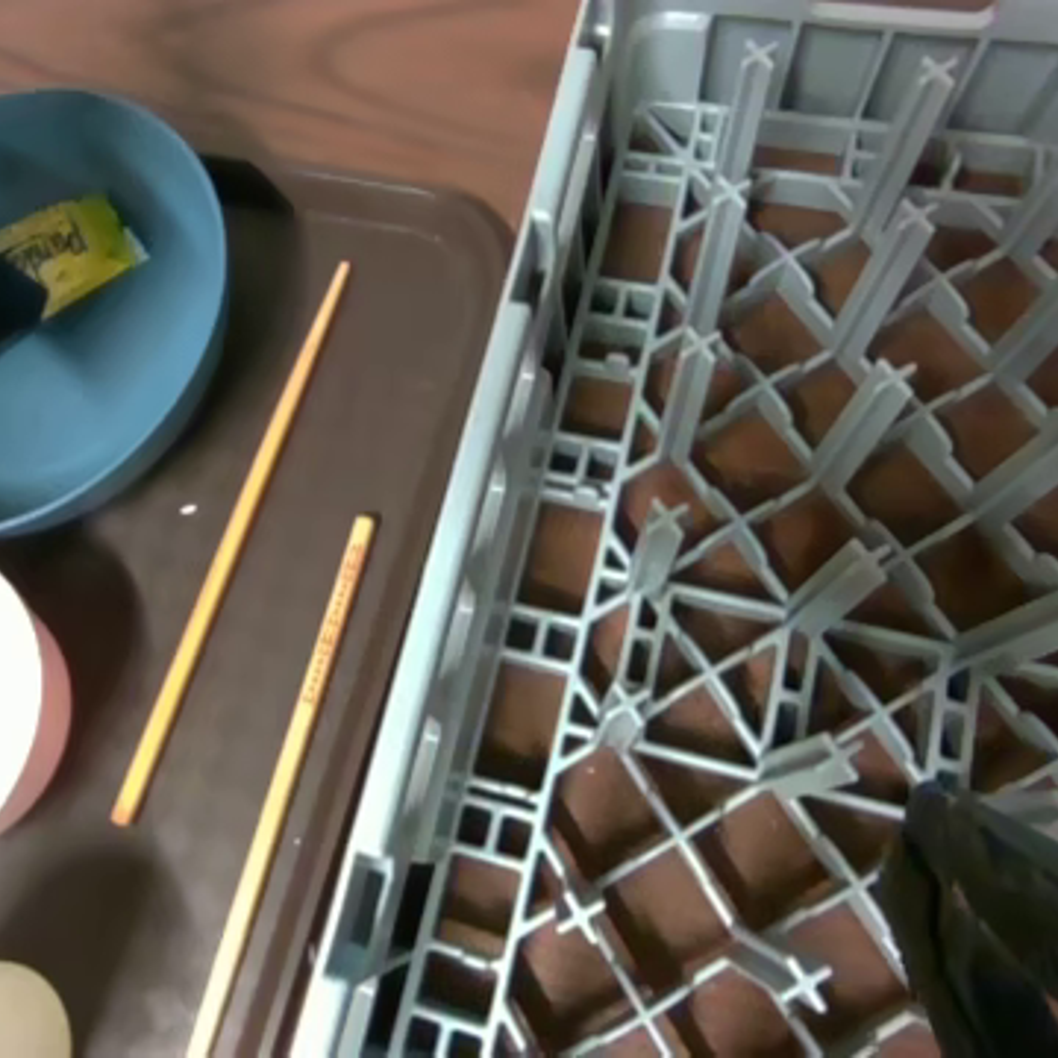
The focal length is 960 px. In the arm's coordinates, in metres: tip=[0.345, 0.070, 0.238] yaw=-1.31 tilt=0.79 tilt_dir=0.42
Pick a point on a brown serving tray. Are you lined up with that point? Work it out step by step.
Brown serving tray: at (89, 897)
Going straight down, the gripper lands at: (521, 876)
Gap right in the picture ≈ -0.154 m
Gap up in the picture ≈ -0.008 m
Picture right, in the arm's axes = (cos(yaw), sin(yaw)) = (cos(-1.31), sin(-1.31)) = (0.258, -0.966)
Picture up, in the arm's axes = (-sin(yaw), cos(yaw)) = (0.966, 0.258)
Move = gap right × picture right + gap up × picture up = -0.154 × (0.258, -0.966) + (-0.008) × (0.966, 0.258) = (-0.047, 0.147) m
New position = tip + move = (0.345, 0.070) + (-0.047, 0.147) = (0.298, 0.217) m
Length of the move = √((-0.047)² + 0.147²) = 0.154 m
Lined up (within 0.02 m)? 0.154 ≥ 0.02, so no
